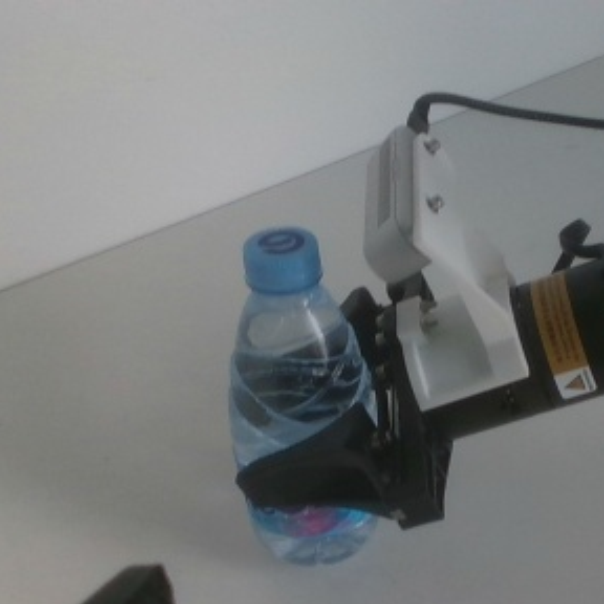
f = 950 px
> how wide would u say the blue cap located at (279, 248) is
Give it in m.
0.029 m
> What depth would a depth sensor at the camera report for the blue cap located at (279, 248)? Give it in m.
0.392 m
